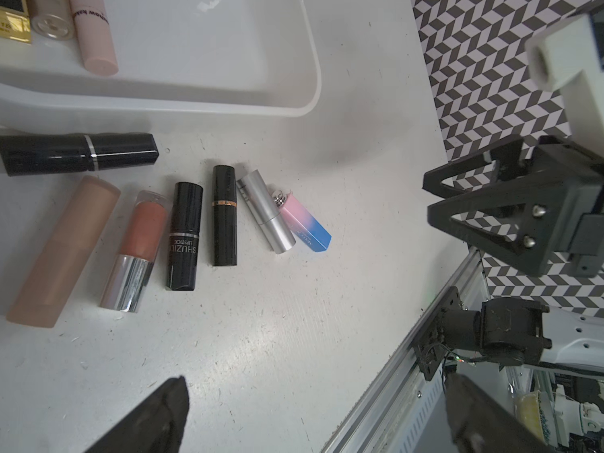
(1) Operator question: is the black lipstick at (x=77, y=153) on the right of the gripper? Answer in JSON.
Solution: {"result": false}
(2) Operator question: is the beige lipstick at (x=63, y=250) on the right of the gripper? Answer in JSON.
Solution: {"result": false}
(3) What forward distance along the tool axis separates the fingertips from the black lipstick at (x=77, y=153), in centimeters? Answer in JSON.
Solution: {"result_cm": 10.4}
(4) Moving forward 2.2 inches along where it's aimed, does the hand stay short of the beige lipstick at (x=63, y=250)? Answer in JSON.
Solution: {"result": true}
